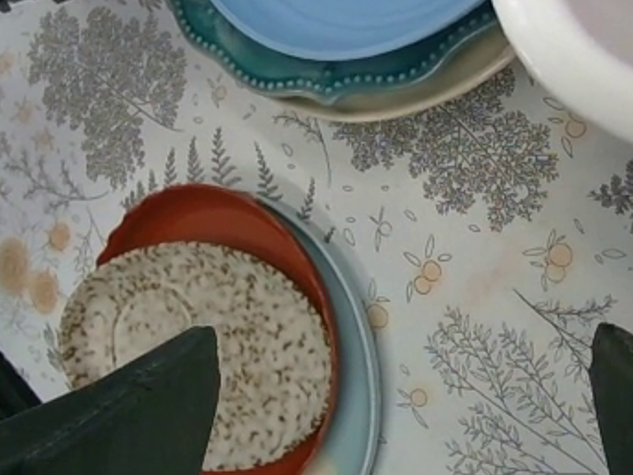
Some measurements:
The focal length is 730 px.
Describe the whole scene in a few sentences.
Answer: Two stacks of dishes sit on a pale surface printed with grey plants and small orange flowers or berries. One stack has a speckled cream dish on a red-brown one, with a pale blue-grey one beneath, and the other has a blue dish on a teal one with a beaded rim, above a beige one. A white dish is partly in view at the top right, and dark gripper fingers show at the lower edges.
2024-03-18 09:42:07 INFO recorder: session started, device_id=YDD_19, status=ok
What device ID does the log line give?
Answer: The device ID is YDD_19.
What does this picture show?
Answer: It shows stacks of colourful plates and dishes on a botanical-patterned surface, seen from a camera beside a dark gripper.
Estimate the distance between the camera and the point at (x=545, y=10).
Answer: 12.4 cm
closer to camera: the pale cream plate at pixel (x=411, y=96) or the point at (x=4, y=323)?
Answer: the pale cream plate at pixel (x=411, y=96)
